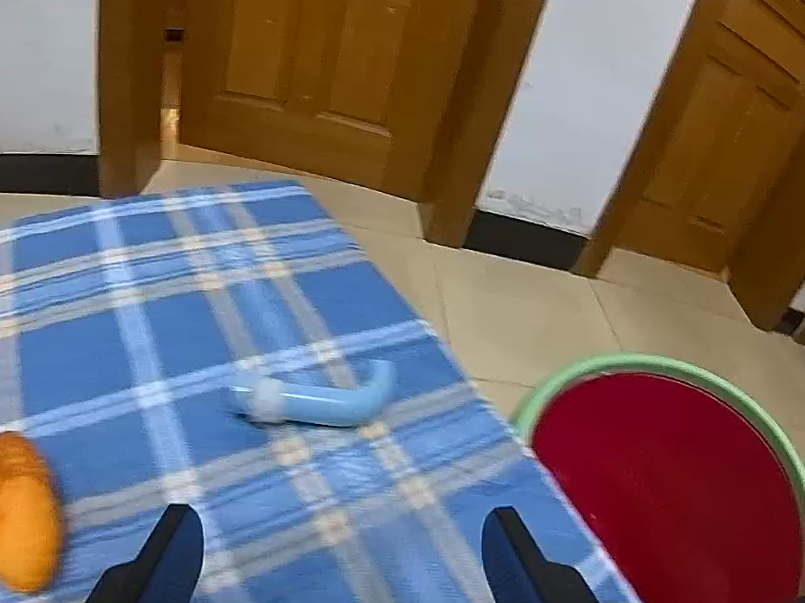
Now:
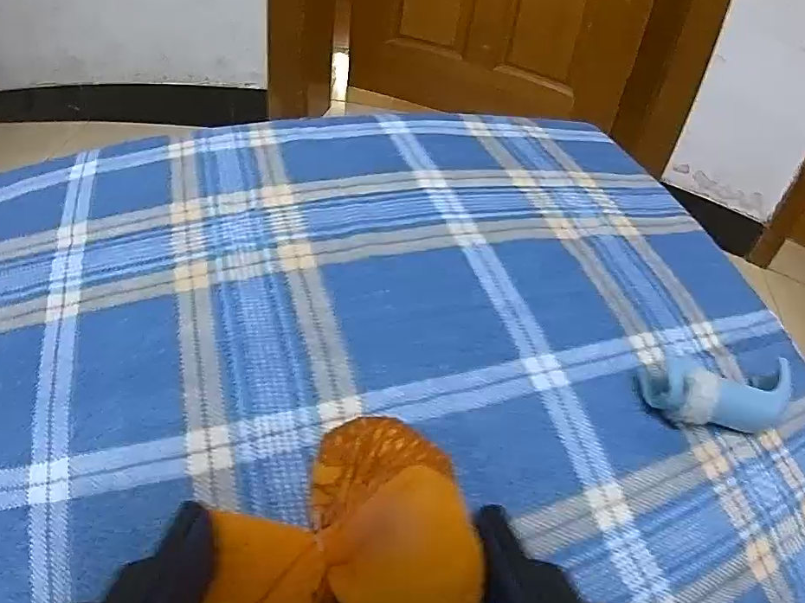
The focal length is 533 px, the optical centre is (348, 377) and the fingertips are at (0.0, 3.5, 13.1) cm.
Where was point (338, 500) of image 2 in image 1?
out of view
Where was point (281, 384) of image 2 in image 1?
out of view
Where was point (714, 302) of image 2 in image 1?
[350, 321]
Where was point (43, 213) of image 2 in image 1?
out of view
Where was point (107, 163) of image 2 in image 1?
out of view
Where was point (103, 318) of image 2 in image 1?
out of view
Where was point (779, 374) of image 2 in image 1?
[374, 375]
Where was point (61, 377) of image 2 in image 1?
out of view
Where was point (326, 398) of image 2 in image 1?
[3, 422]
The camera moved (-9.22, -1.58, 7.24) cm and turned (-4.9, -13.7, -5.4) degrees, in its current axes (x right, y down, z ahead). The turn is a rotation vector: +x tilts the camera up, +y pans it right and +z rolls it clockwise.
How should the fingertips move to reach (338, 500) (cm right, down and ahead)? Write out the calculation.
Same point in image 1: out of view, so can't triangulate
Depth ≈ 11.7 cm
Right of the camera = (x − centre x) × depth / focal length = (338 − 348) × 11.7 / 533 = -0.2 cm
Down from the camera = (y − centre y) × depth / focal length = (500 − 377) × 11.7 / 533 = 2.7 cm
Offset = (right, down, depth) − fingertips = (-0.2, 2.7, 11.7) − (0.0, 3.5, 13.1) = (-0.2, -0.8, -1.4) cm
Would closing now pinch that exact spot? maybe
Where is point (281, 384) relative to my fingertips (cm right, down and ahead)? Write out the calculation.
Same point in image 1: out of view, so can't triangulate
Depth ≈ 15.1 cm
Right of the camera = (x − centre x) × depth / focal length = (281 − 348) × 15.1 / 533 = -1.9 cm
Down from the camera = (y − centre y) × depth / focal length = (384 − 377) × 15.1 / 533 = 0.2 cm
Offset = (right, down, depth) − fingertips = (-1.9, 0.2, 15.1) − (0.0, 3.5, 13.1) = (-1.9, -3.3, 2.0) cm
Would closing now pinch that exact spot? no
